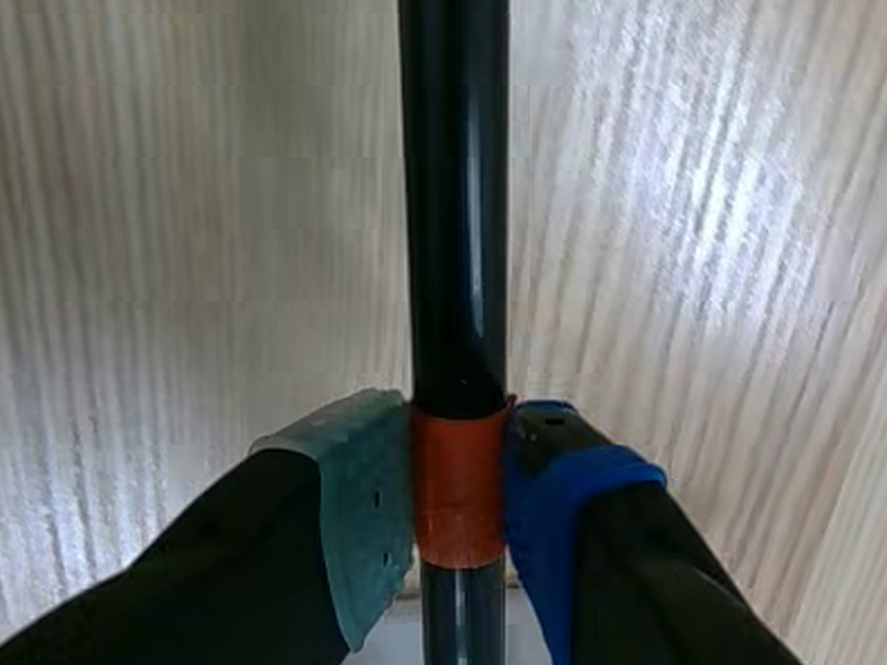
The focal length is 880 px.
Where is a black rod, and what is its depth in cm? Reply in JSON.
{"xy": [454, 140], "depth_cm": 9.0}
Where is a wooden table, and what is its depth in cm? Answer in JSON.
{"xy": [102, 207], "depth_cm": 12.1}
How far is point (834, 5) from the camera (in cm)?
13.6
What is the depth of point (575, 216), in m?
0.14
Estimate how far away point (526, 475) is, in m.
0.10
